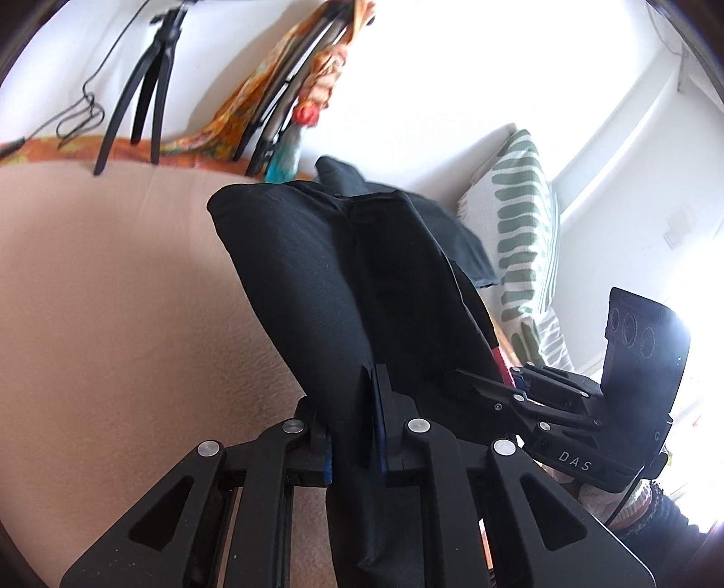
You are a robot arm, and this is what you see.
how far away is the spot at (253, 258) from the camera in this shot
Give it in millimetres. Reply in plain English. Measured from the camera, the spot at (253, 258) is 109 mm away.
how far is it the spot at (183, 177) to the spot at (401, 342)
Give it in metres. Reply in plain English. The spot at (401, 342) lies at a distance from the spot at (183, 177) of about 0.315 m.
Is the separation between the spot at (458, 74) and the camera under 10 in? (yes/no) no
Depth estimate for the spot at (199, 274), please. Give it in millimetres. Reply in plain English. The distance from the camera to the spot at (199, 274) is 214 mm.
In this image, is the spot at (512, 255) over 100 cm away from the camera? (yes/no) no
